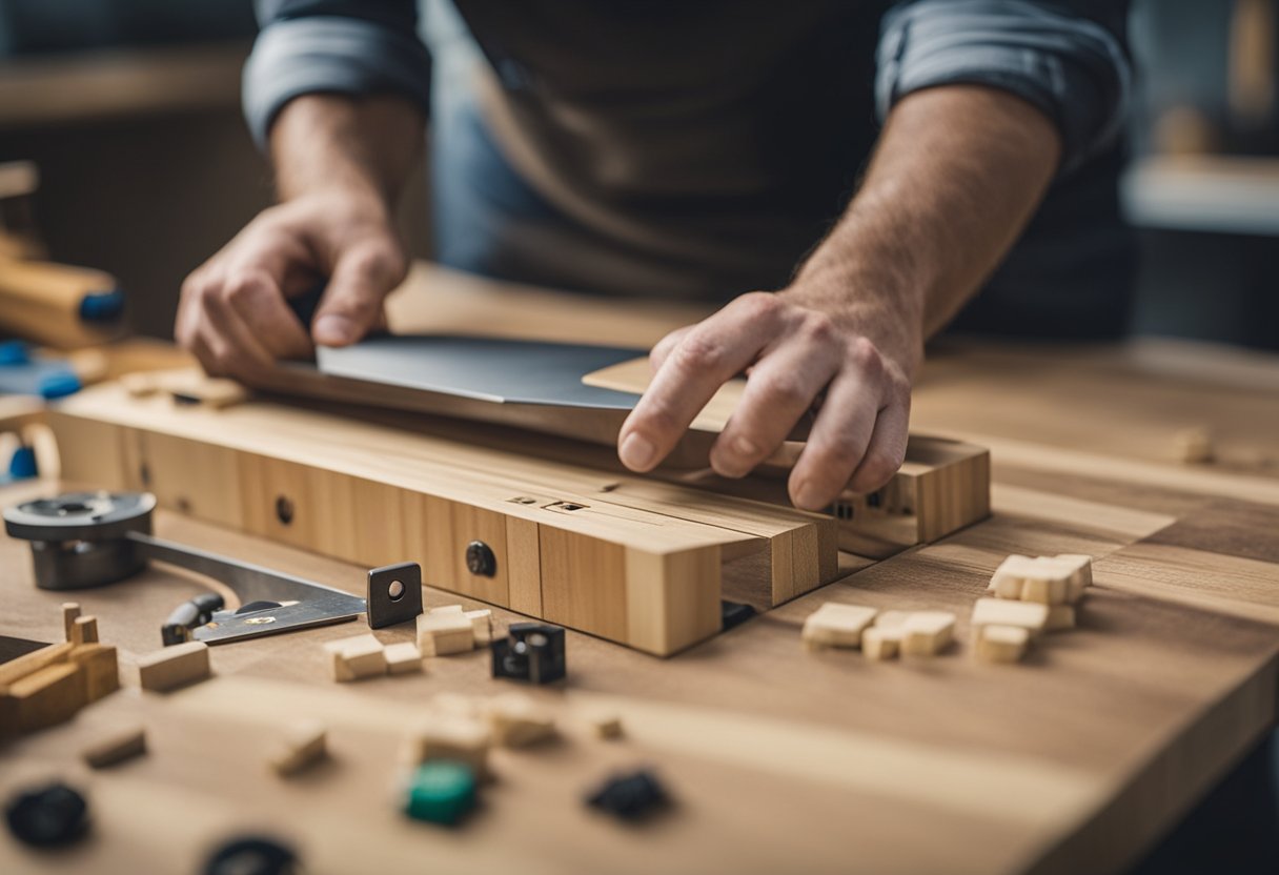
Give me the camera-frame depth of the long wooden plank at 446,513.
Roughly 94.0 centimetres.
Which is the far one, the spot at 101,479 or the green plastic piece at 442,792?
The spot at 101,479.
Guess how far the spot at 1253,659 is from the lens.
Roughly 82.3 centimetres.
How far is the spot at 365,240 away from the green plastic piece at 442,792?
Roughly 58.2 centimetres.
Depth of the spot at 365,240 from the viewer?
Roughly 123.7 centimetres.
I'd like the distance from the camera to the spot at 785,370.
Roughly 92.0 centimetres.
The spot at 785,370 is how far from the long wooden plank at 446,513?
Roughly 17.6 centimetres.
